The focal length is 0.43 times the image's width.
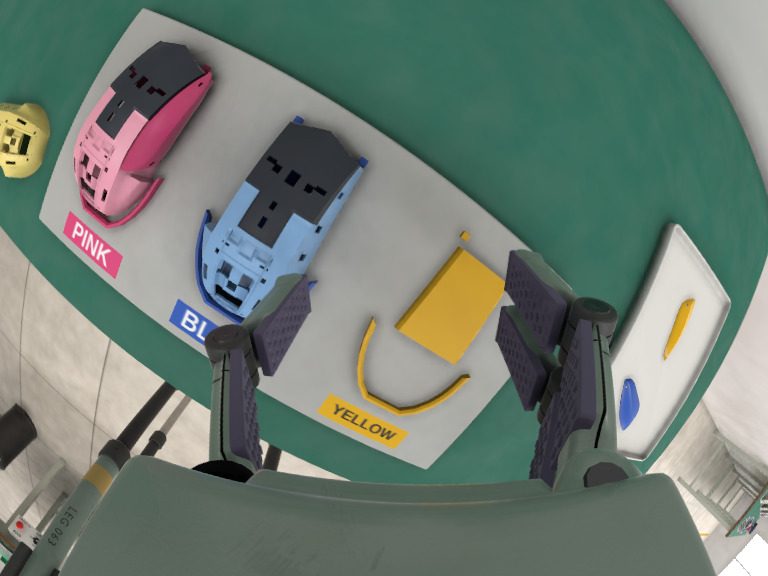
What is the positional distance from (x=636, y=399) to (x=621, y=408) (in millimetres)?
22

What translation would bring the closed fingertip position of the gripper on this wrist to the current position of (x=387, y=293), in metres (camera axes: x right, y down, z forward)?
(-0.006, -0.005, 0.079)

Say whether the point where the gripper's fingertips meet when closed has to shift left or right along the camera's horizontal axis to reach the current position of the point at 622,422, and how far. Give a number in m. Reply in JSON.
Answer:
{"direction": "right", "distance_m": 0.255}

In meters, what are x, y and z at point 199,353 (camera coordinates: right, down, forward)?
(-0.138, 0.049, 0.218)

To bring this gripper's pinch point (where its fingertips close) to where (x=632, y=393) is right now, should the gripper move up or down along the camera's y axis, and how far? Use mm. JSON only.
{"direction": "down", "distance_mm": 101}

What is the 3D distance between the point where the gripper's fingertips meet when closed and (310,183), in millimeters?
82

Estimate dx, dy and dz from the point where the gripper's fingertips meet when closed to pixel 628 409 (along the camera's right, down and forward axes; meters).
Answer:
(0.253, 0.121, 0.140)

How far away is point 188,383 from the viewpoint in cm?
22.3

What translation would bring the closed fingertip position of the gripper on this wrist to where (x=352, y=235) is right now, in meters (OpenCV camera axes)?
(-0.028, -0.040, 0.068)

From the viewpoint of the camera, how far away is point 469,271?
0.674 feet

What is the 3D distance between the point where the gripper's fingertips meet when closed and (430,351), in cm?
10.1

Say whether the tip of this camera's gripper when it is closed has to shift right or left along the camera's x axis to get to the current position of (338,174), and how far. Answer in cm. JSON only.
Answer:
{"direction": "left", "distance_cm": 3.3}

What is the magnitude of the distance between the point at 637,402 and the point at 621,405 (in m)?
0.027

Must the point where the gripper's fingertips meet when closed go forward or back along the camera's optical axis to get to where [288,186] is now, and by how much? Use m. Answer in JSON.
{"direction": "forward", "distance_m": 0.026}

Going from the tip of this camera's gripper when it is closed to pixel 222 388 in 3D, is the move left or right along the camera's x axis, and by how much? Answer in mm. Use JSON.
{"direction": "left", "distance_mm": 49}

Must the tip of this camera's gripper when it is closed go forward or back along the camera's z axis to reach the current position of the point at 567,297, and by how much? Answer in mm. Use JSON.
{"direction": "back", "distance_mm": 39}

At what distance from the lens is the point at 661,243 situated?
0.757ft

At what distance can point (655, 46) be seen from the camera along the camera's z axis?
7.37 inches

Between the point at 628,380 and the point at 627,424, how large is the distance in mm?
67

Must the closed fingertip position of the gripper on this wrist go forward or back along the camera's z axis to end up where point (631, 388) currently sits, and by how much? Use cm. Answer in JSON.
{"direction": "forward", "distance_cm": 13.3}
